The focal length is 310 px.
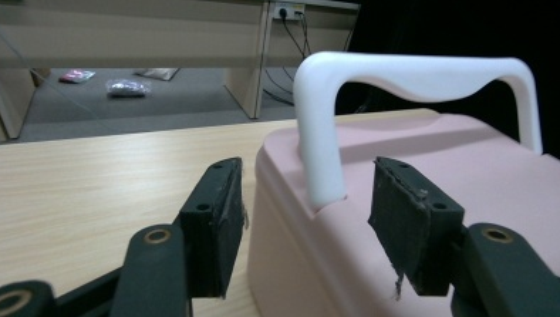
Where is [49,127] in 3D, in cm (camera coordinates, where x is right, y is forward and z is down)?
(-108.8, 145.8, -14.7)

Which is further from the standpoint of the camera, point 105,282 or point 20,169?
point 20,169

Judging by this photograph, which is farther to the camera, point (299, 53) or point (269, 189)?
point (299, 53)

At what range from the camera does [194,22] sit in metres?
1.416

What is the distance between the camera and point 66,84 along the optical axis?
6.029ft

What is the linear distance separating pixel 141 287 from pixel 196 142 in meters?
0.407

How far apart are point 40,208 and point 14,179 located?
0.201ft

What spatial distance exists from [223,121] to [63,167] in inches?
56.55

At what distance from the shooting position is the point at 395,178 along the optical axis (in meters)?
0.089

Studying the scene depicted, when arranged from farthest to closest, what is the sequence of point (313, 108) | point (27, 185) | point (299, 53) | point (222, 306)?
point (299, 53), point (27, 185), point (222, 306), point (313, 108)

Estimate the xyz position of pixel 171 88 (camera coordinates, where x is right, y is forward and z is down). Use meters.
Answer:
(-0.711, 2.027, -0.456)

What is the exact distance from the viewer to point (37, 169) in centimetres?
35.1

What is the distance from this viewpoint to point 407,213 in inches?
3.16

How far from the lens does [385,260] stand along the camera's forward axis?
0.129 metres

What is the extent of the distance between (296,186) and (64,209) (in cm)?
26.5

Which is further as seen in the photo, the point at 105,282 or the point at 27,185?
the point at 27,185

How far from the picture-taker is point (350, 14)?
1693mm

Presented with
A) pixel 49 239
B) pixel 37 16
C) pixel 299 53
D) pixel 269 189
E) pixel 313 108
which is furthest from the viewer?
pixel 299 53

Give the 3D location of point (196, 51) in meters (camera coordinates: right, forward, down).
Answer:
(-0.402, 1.499, -0.517)

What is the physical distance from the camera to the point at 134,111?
1.704 m

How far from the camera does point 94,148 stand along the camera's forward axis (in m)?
0.400

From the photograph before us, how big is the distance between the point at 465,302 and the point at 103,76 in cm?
235.3

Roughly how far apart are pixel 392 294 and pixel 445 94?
0.148m
